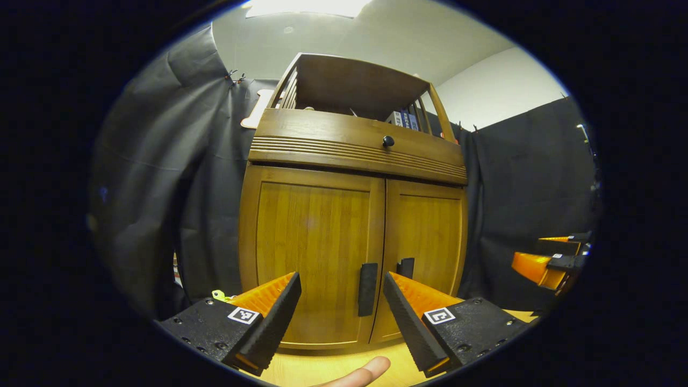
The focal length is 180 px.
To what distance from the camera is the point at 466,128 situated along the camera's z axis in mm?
1070

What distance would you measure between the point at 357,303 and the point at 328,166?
1.043 ft

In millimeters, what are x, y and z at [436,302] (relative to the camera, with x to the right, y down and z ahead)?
(59, 77, 77)

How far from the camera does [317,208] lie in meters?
0.301

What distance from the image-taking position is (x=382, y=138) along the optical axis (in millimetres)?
352

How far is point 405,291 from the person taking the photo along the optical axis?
0.338 ft

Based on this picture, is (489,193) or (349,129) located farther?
(489,193)

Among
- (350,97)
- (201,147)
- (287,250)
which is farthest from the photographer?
(350,97)

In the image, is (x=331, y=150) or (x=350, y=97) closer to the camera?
(x=331, y=150)

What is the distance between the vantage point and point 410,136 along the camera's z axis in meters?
0.373

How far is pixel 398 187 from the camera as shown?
341 millimetres

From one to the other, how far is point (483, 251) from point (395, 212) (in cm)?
80.6

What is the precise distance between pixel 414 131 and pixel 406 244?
1.008ft

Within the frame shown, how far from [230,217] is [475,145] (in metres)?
1.483

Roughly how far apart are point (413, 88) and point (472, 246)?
0.991 m

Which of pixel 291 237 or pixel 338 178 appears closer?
pixel 291 237

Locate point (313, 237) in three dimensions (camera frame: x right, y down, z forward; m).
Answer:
(-0.053, 0.084, 0.292)

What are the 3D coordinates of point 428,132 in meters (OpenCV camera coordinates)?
(0.327, -0.278, 0.566)

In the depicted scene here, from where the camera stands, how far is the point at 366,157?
0.332 metres

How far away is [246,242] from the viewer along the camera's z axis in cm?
25.2

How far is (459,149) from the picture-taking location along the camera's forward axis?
40.7 cm

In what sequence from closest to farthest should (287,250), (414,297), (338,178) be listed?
(414,297) → (287,250) → (338,178)

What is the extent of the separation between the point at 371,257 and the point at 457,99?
6.638ft
